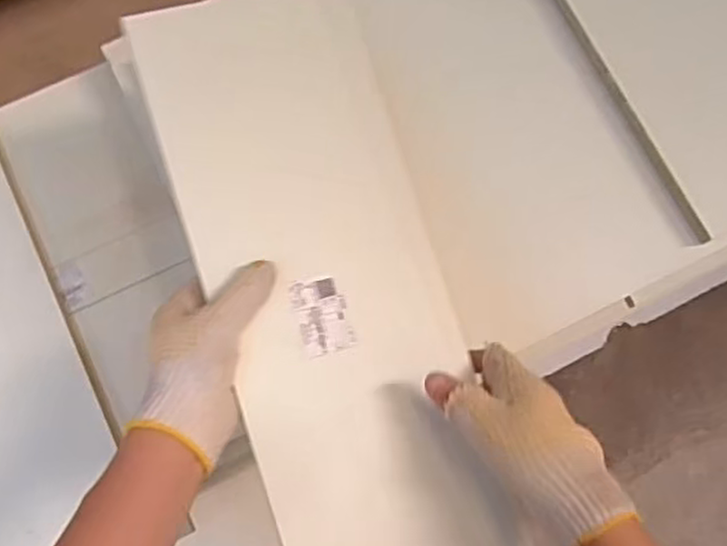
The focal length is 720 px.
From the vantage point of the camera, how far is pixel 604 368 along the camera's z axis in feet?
4.802

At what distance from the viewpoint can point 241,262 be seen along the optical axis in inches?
20.71

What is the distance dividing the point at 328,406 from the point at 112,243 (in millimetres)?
306

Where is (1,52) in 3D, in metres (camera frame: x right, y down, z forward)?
(-0.769, -0.464, 1.526)

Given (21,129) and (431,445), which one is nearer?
(431,445)

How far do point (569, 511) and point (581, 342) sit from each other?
0.929m

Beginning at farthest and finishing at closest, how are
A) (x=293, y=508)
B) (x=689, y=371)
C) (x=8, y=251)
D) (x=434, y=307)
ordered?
(x=689, y=371) > (x=8, y=251) > (x=434, y=307) > (x=293, y=508)

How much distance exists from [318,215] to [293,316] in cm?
8.0

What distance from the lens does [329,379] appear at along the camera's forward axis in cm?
52.6

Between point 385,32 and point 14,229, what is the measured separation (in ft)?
1.318

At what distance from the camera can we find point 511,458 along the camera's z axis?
470 millimetres

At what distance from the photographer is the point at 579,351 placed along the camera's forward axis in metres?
1.358

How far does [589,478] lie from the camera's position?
0.457 metres

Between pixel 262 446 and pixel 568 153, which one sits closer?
pixel 262 446

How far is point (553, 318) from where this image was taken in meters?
0.697

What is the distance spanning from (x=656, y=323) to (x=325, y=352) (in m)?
1.119

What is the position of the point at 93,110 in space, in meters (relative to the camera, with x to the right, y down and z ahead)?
(-0.271, -0.161, 0.722)

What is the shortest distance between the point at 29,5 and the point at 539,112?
4.045 feet

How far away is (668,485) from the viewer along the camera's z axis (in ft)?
4.770

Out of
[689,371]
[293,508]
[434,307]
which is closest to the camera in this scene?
[293,508]

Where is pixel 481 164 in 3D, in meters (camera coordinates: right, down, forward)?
(0.115, -0.105, 0.723)

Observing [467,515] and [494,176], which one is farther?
[494,176]

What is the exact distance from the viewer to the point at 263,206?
0.539 meters
